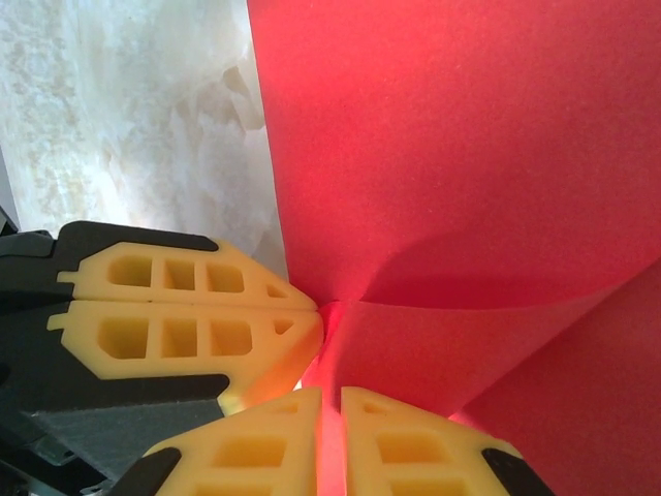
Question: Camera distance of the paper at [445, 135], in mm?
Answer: About 80mm.

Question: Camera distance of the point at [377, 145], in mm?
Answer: About 93mm.

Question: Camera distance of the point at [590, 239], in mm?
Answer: About 65mm.

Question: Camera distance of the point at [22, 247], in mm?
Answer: About 84mm.

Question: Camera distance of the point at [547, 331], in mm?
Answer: About 69mm.

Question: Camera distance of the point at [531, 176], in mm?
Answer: About 69mm.

